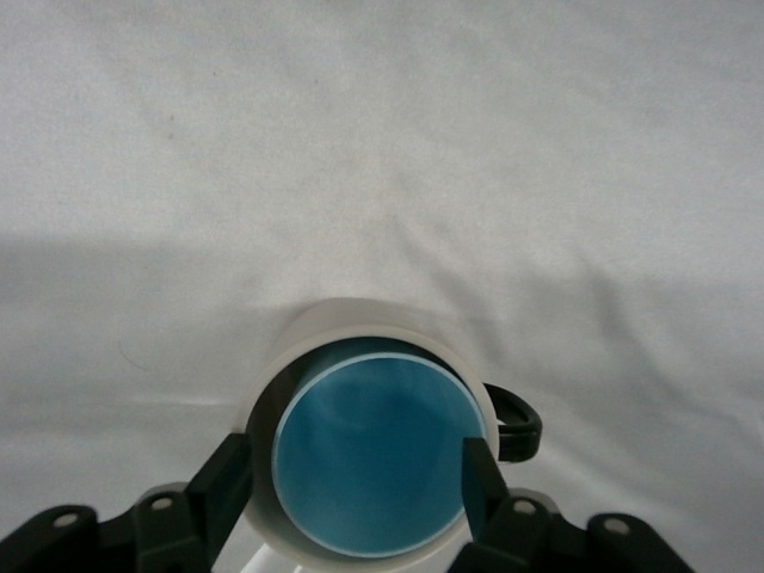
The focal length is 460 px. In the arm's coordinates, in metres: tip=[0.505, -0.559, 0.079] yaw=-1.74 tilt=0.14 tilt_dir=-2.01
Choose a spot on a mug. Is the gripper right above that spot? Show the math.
Mug: pixel (338, 399)
Spot straight below the gripper: (347, 405)
Offset right in the picture: about -0.005 m
Offset up in the picture: about 0.003 m
Picture right, in the arm's axes = (cos(yaw), sin(yaw)) = (cos(-1.74), sin(-1.74)) = (-0.168, -0.986)
Picture up, in the arm's axes = (-sin(yaw), cos(yaw)) = (0.986, -0.168)
Move = offset right * picture right + offset up * picture up = -0.005 * (-0.168, -0.986) + 0.003 * (0.986, -0.168) = (0.004, 0.004) m
Goal = tip + move = (0.505, -0.559) + (0.004, 0.004) = (0.509, -0.555) m
Length of the move = sqrt(0.004^2 + 0.004^2) = 0.006 m
Lined up (within 0.02 m)? 0.006 < 0.02, so yes
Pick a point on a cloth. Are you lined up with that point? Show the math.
Cloth: pixel (534, 173)
Spot straight below the gripper: (347, 405)
Offset right in the picture: about 0.101 m
Offset up in the picture: about 0.112 m
Picture right, in the arm's axes = (cos(yaw), sin(yaw)) = (cos(-1.74), sin(-1.74)) = (-0.168, -0.986)
Picture up, in the arm's axes = (-sin(yaw), cos(yaw)) = (0.986, -0.168)
Move = offset right * picture right + offset up * picture up = 0.101 * (-0.168, -0.986) + 0.112 * (0.986, -0.168) = (0.093, -0.118) m
Goal = tip + move = (0.505, -0.559) + (0.093, -0.118) = (0.598, -0.677) m
Length of the move = sqrt(0.093^2 + (-0.118)^2) = 0.150 m
Lined up (within 0.02 m)? 0.150 >= 0.02, so no
